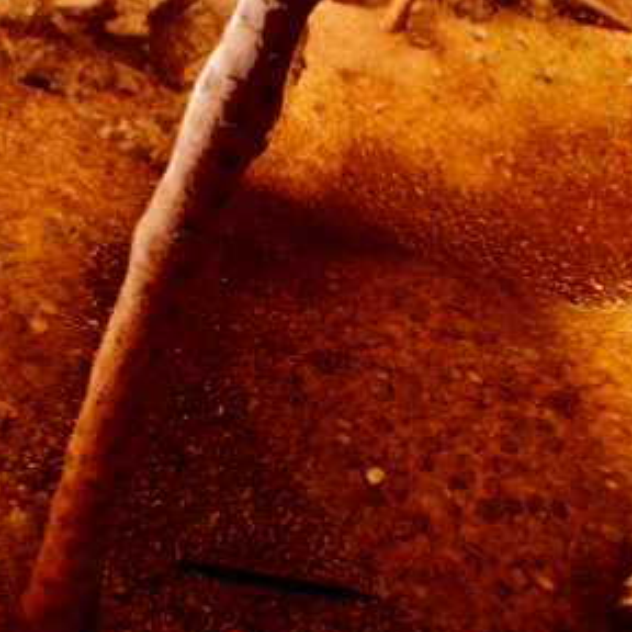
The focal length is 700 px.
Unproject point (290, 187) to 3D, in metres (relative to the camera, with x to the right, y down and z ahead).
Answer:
(-0.45, -2.10, 11.77)

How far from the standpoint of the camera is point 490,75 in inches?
561

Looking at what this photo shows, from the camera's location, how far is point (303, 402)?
8443 mm

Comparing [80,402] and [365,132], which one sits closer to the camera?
[80,402]

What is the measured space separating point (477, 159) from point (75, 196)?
7.76 metres

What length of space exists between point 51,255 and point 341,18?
29.7 ft

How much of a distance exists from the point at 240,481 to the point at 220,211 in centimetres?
419

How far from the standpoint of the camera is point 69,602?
4386mm

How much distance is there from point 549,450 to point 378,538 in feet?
10.1

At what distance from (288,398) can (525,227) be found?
22.6 feet

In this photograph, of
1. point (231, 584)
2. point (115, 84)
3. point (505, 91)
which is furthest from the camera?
point (505, 91)

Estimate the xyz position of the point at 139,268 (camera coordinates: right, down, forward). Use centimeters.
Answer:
(-92, -24, 362)

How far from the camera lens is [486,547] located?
721cm

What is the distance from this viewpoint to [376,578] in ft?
21.3

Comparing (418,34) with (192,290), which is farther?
(418,34)

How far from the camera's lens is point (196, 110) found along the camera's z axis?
335cm

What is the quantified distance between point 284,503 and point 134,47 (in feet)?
26.2

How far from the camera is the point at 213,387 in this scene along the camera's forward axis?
8122mm

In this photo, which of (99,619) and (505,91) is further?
(505,91)

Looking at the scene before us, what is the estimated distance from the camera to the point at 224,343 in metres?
8.89

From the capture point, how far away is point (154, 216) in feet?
11.7

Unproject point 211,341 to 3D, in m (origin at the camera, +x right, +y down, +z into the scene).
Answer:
(-1.33, 0.33, 8.77)

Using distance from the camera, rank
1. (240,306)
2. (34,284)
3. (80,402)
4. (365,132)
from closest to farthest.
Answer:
1. (80,402)
2. (34,284)
3. (240,306)
4. (365,132)
